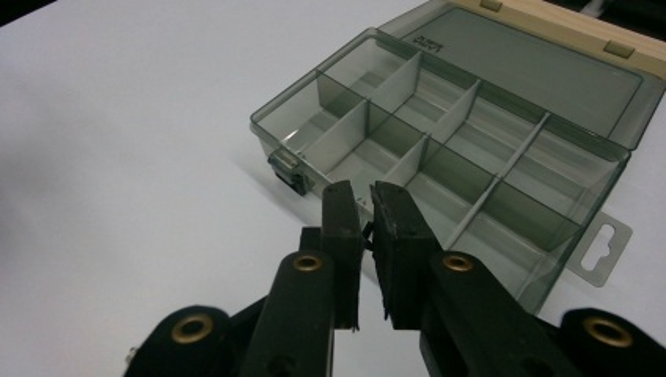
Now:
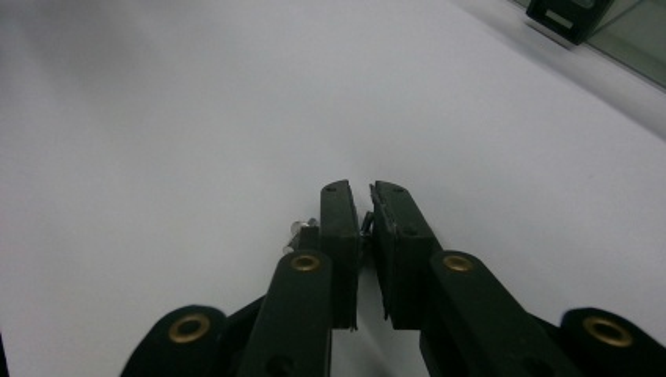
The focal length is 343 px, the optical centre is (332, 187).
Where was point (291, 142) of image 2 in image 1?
[127, 291]
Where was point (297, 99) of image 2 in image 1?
[132, 257]
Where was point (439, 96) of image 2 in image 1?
[221, 242]
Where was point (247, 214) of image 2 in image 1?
[96, 348]
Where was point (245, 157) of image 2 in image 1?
[97, 307]
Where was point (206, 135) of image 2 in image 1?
[70, 295]
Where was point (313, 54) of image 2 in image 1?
[145, 219]
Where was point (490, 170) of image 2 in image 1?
[244, 292]
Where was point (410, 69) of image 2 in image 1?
[206, 224]
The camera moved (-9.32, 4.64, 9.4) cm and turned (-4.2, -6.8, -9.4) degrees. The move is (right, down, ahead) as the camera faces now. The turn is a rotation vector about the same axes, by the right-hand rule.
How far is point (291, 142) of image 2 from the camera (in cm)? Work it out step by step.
Same point in image 1: (127, 291)
Lens distortion: small
Without the rotation = (127, 291) rotated by (4.2, 6.8, 9.4) degrees = (170, 230)
Disparity in x = 170 − 291 = -121 px
Pixels from centre = 170 − 332 = -162 px
Depth = (focal length × move right − pixels from centre × move ahead) / disparity = (343 × (-9.32) − (-162) × 9.4) / (-121) = (-3196.76 − (-1522.8)) / (-121) = -1673.96 / (-121) = 13.8 cm
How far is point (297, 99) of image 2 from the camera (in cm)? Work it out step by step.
Same point in image 1: (132, 257)
Lens distortion: small
Without the rotation = (132, 257) rotated by (4.2, 6.8, 9.4) degrees = (179, 200)
Disparity in x = 179 − 297 = -118 px
Pixels from centre = 179 − 332 = -153 px
Depth = (focal length × move right − pixels from centre × move ahead) / disparity = (343 × (-9.32) − (-153) × 9.4) / (-118) = (-3196.76 − (-1438.2)) / (-118) = -1758.56 / (-118) = 14.9 cm
